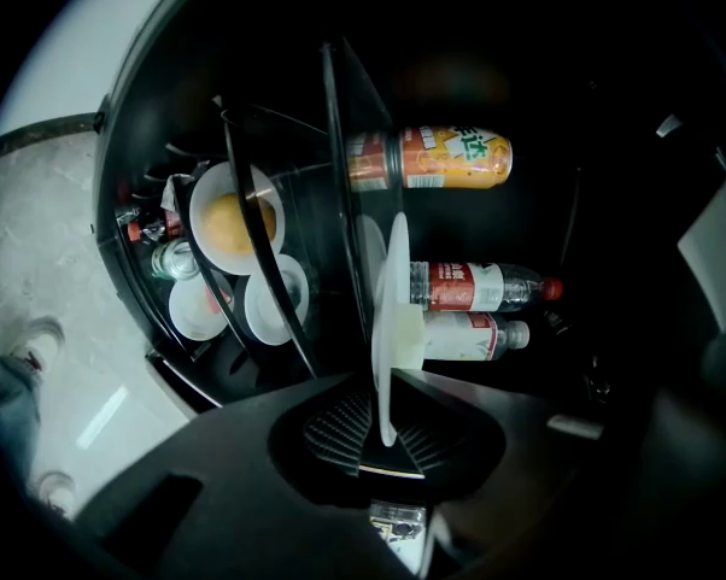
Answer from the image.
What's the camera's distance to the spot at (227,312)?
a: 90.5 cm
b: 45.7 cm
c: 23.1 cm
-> c
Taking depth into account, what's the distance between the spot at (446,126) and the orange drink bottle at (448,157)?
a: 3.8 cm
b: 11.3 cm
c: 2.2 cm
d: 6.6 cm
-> a
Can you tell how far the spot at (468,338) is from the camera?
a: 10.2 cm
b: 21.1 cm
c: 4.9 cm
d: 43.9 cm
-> b
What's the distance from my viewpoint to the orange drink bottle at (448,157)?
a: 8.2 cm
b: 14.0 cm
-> b
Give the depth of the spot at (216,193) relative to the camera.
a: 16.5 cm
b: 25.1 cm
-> a
